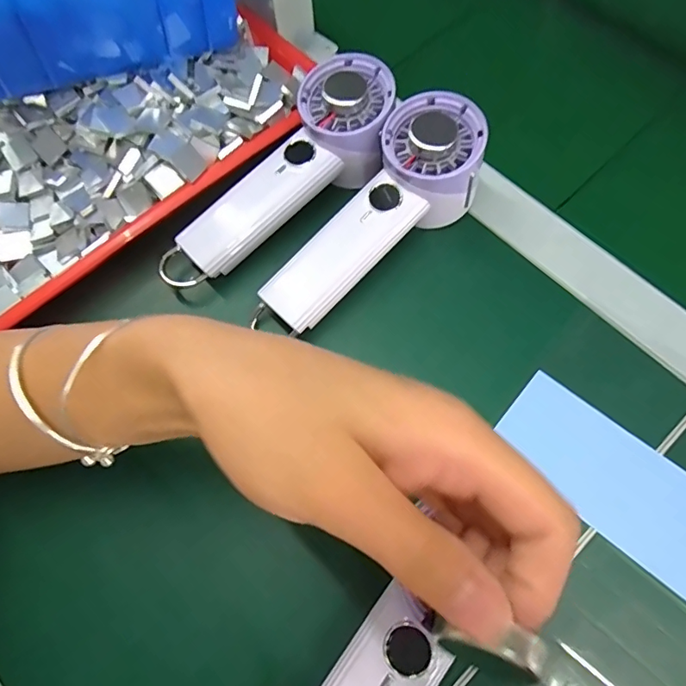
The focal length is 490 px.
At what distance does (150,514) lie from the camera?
0.311 meters

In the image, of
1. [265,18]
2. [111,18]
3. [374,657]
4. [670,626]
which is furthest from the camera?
[265,18]

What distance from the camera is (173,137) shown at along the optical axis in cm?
32.8

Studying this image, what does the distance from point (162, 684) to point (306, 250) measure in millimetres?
285

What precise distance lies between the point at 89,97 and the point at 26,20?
0.058 metres

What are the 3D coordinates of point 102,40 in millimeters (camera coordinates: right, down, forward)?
(-163, -204, 330)

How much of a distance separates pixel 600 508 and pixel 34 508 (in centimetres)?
31.9

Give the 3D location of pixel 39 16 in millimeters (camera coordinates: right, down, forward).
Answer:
(-177, -190, 285)

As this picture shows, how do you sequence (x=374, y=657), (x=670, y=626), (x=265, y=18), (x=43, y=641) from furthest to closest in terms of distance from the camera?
(x=265, y=18) > (x=43, y=641) > (x=670, y=626) > (x=374, y=657)

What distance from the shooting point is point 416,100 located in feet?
1.010

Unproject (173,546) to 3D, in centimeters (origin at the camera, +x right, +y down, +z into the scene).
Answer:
(-11.0, 13.2, 31.7)

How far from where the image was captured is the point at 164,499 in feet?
1.027

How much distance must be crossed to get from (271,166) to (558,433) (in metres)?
0.249

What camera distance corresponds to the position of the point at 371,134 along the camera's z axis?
1.021 feet

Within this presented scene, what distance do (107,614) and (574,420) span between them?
0.307m

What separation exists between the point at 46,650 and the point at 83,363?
0.693 feet

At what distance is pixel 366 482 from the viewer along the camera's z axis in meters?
0.134

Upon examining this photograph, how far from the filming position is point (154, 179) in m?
0.340

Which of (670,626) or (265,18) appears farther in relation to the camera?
(265,18)

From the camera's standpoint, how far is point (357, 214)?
0.311 m

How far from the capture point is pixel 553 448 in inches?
11.38

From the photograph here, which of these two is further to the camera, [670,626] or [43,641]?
[43,641]

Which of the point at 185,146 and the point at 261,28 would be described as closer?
the point at 185,146
